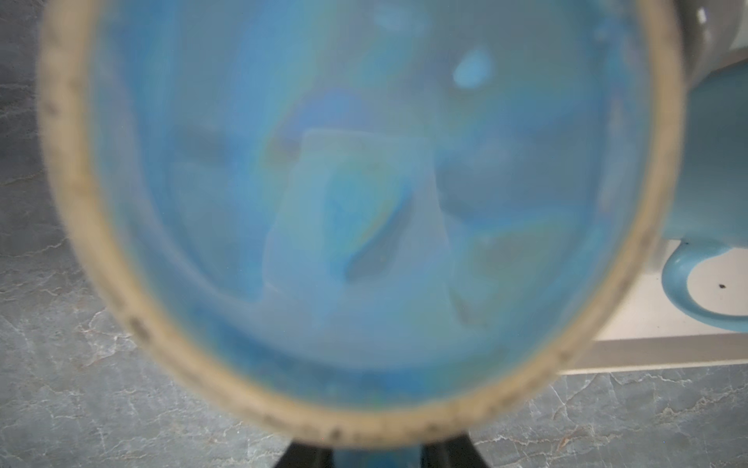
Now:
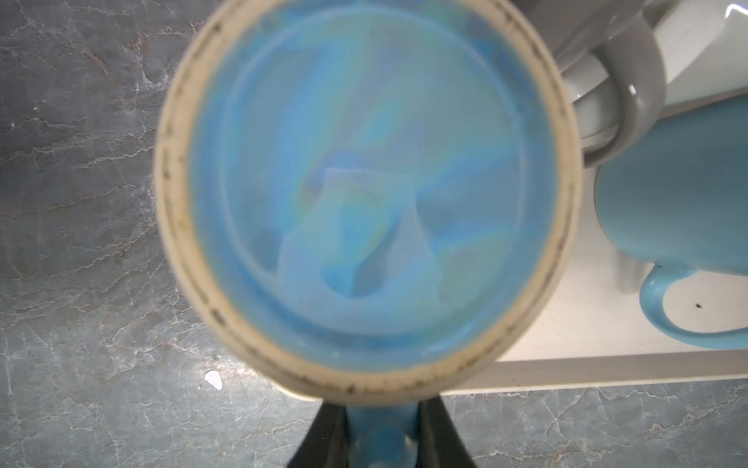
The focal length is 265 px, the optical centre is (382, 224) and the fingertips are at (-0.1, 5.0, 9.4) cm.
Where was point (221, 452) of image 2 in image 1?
[212, 440]
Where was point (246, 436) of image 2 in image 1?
[238, 423]
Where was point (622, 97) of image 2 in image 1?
[686, 25]
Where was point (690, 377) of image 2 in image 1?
[710, 361]
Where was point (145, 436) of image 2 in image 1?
[131, 423]
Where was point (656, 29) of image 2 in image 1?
out of view
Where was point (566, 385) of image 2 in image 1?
[578, 370]
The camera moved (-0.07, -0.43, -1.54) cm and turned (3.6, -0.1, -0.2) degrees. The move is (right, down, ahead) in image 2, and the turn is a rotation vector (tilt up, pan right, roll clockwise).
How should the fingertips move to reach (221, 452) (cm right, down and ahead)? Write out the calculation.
In image 1: (212, 440)
Lens distortion: small
With the camera's turn undone = (212, 440) rotated by (-3.6, 0.1, 0.2) degrees = (202, 468)
Shift in x = 202 - 221 = -19 px
Pixels from centre = 202 - 382 = -180 px
Depth = (focal length · move right - pixels from centre · move ahead) / shift = (265 · (-0.07) - (-180) · (-1.54)) / (-19) = (-18.55 - 277.2) / (-19) = -295.75 / (-19) = 15.6 cm
Right of the camera ≈ -9.6 cm
Down from the camera ≈ 12.6 cm
From the fingertips = (right, down, depth) - fingertips = (-9.6, 12.6, 15.6) - (-0.1, 5.0, 9.4) = (-9.5, 7.6, 6.2) cm
Is that point where the fingertips would close? no
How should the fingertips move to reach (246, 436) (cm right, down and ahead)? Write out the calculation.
In image 1: (238, 423)
Lens distortion: small
With the camera's turn undone = (238, 423) rotated by (-3.6, 0.1, 0.2) degrees = (230, 450)
Shift in x = 230 - 246 = -16 px
Pixels from centre = 230 - 382 = -152 px
Depth = (focal length · move right - pixels from centre · move ahead) / shift = (265 · (-0.07) - (-152) · (-1.54)) / (-16) = (-18.55 - 234.08) / (-16) = -252.63 / (-16) = 15.8 cm
Right of the camera ≈ -8.2 cm
Down from the camera ≈ 11.9 cm
From the fingertips = (right, down, depth) - fingertips = (-8.2, 11.9, 15.8) - (-0.1, 5.0, 9.4) = (-8.1, 6.9, 6.4) cm
Is that point where the fingertips would close? no
